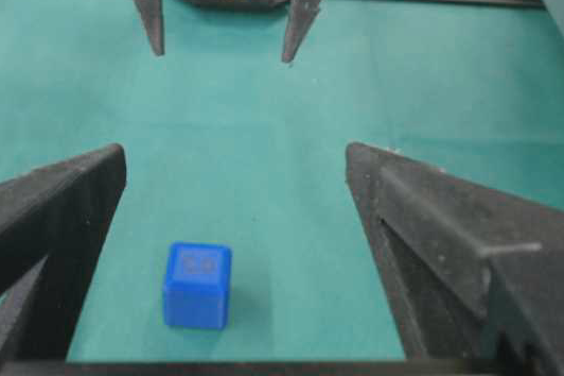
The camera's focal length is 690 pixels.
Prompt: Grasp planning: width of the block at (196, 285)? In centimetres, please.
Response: approximately 3.9 cm

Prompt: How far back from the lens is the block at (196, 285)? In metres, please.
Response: approximately 0.404 m

